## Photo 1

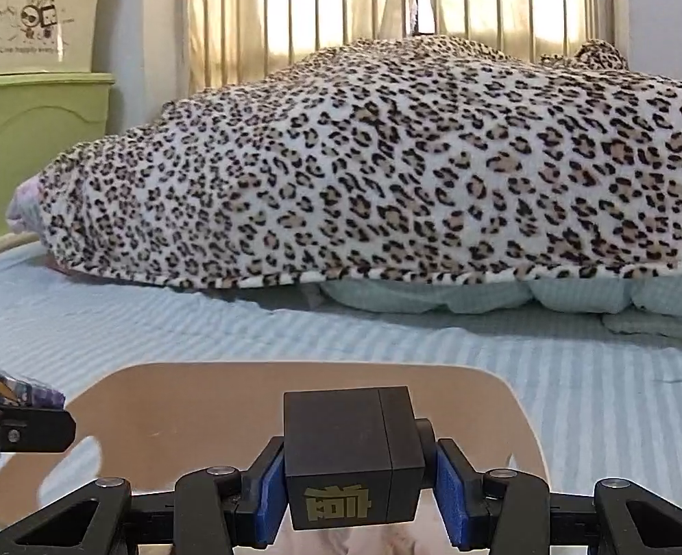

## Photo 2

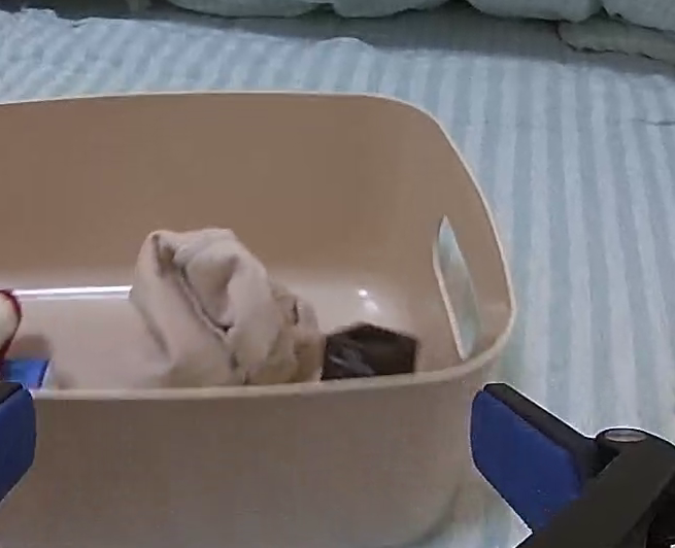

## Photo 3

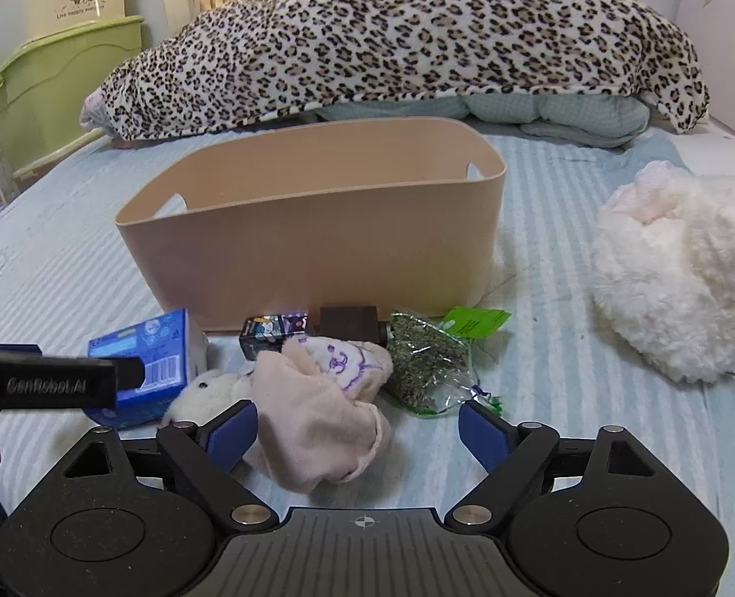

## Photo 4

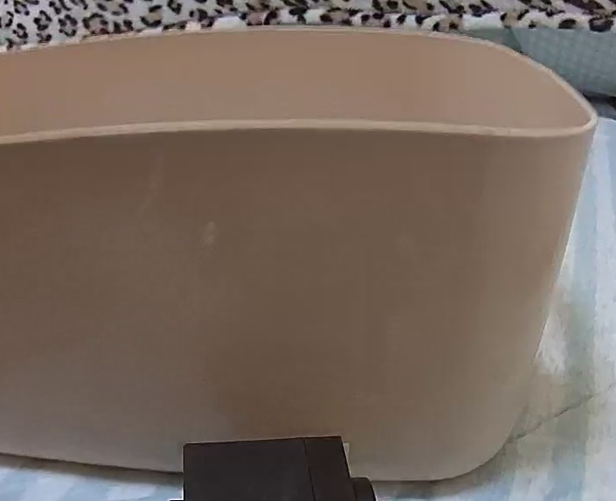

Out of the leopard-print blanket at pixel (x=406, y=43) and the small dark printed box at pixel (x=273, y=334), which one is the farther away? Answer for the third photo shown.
leopard-print blanket

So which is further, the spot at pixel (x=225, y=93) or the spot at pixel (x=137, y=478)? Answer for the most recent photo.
spot at pixel (x=225, y=93)

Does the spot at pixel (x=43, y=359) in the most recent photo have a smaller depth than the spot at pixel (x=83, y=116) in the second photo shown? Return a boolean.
true

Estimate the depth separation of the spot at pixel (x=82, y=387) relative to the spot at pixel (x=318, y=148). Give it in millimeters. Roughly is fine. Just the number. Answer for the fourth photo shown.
37

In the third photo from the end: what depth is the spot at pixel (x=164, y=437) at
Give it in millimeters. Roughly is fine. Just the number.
229

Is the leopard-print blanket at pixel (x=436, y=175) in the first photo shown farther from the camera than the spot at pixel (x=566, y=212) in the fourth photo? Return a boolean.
true

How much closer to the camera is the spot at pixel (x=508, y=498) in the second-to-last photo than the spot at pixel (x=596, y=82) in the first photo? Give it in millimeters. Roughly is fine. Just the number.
544

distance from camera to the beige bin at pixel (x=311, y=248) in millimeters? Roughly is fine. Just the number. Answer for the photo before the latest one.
235

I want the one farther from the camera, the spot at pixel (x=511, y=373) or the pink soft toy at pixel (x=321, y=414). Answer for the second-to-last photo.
spot at pixel (x=511, y=373)

